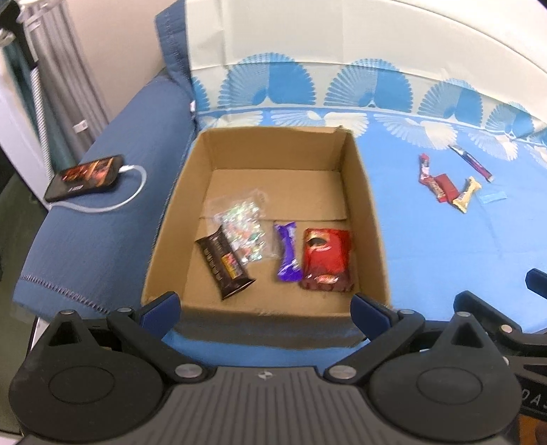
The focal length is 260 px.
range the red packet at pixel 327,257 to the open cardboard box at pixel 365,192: 4.4 inches.
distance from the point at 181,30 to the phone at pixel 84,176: 18.1 inches.
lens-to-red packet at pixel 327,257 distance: 15.2 inches.
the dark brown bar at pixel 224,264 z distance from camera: 14.7 inches.
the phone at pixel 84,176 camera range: 13.6 inches.
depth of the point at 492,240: 16.1 inches.
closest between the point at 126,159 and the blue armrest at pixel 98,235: The blue armrest at pixel 98,235.
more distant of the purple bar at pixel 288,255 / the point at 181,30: The point at 181,30.
